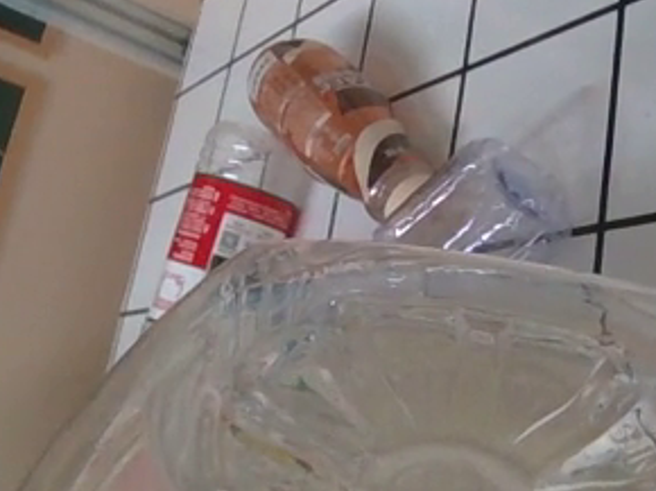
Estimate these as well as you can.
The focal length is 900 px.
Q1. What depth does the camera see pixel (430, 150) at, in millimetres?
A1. Around 451 millimetres.

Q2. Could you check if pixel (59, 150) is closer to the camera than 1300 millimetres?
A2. Yep.

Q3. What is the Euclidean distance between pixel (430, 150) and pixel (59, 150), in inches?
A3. Around 19 inches.

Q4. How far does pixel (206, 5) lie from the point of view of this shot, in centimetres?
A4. Around 81 centimetres.

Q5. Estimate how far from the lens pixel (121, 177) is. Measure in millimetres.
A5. Around 858 millimetres.

